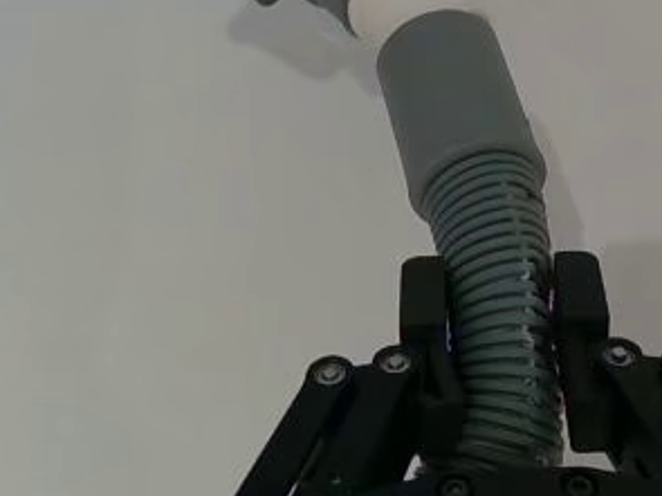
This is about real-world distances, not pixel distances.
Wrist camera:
(1) What is the Euclidean distance between the spot at (515, 331) and the spot at (562, 63)? No need to be exact. Reply in plain English.
Solution: Roughly 20 centimetres.
(2) Estimate depth: the spot at (308, 301). No need to be exact. Reply in plain English.
Solution: The depth is 30 centimetres.
(3) How far back from the spot at (515, 331) is the spot at (649, 232) along the optical axis? No need to be exact. Reply in plain English.
Solution: 12 centimetres, approximately.
(4) between the spot at (562, 63) and the spot at (447, 411) which is further from camera
Reply in plain English.
Solution: Probably the spot at (562, 63).
(5) Is the spot at (467, 423) nearer to the camera than the spot at (7, 405), or the other way round? Reply in plain English.
Solution: The spot at (467, 423), I think.
